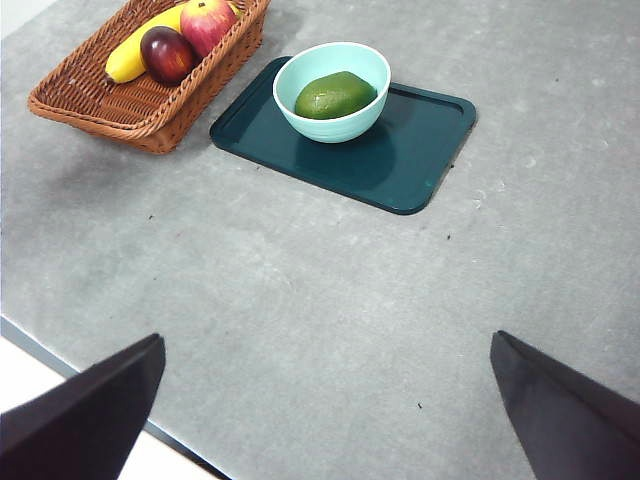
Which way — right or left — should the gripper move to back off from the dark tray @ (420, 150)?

left

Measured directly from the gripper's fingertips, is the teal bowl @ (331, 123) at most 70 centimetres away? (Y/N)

Y.

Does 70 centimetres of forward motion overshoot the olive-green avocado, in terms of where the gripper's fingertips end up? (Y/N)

Y.

